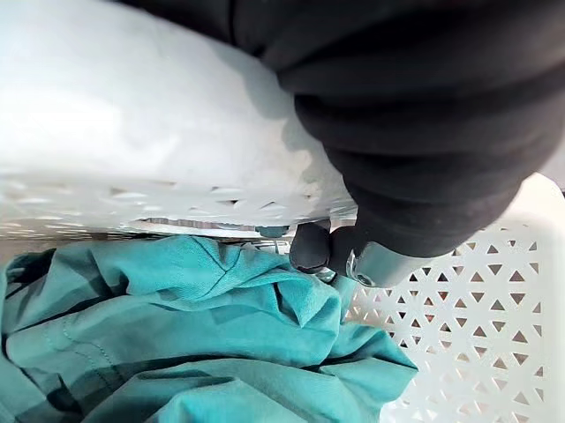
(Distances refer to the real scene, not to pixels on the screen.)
The straight-line distance between point (24, 385) and point (137, 189) is 14 centimetres.
When point (383, 248) and point (68, 318) are compared by distance to the camera, the closer is point (383, 248).
Along the optical axis, point (319, 340) is offset behind point (137, 189) by 9 centimetres.
In the real scene, point (383, 248) and point (263, 329) are separated by 10 centimetres, point to point.
Judging by eye, point (263, 329) is 15 centimetres from the camera.
